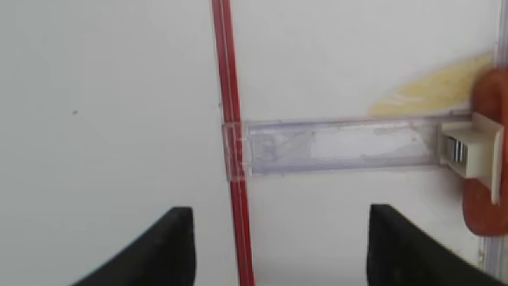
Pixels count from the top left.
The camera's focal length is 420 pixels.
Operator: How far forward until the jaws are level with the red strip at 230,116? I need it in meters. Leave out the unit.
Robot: 0.152
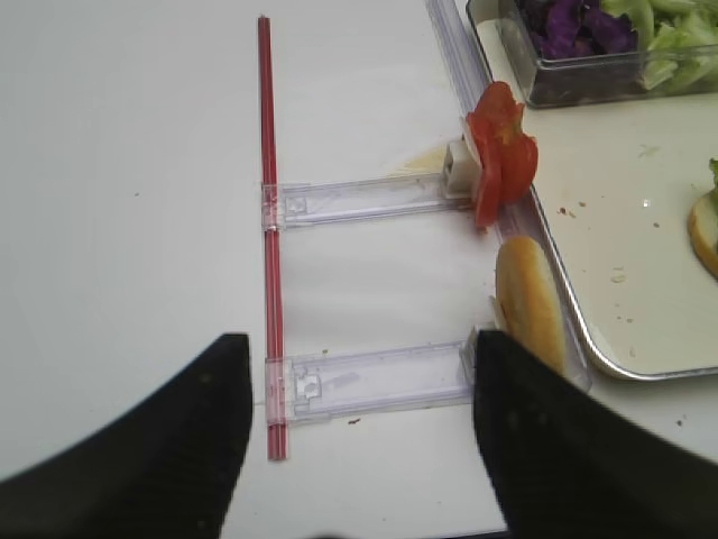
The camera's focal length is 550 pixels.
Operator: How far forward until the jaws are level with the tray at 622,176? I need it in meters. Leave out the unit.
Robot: 0.294
